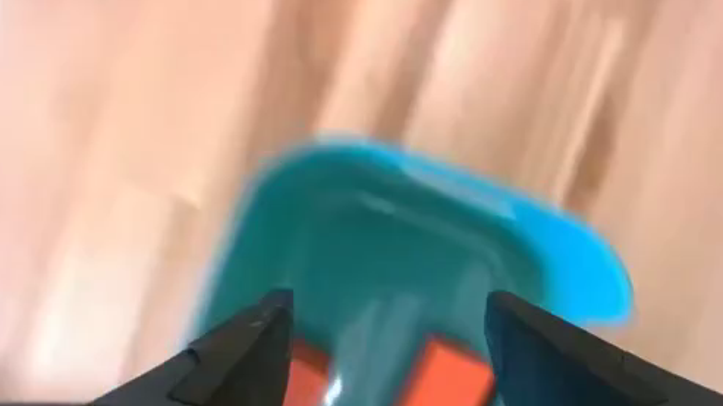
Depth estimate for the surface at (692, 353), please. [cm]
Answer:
About 24.9 cm
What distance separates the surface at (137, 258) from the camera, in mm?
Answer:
About 245 mm
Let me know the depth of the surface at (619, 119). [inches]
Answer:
About 9.7 in
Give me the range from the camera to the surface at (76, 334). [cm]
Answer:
About 24.4 cm
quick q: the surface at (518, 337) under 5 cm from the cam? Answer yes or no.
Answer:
No
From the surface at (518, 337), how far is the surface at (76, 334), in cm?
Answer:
About 24.3 cm
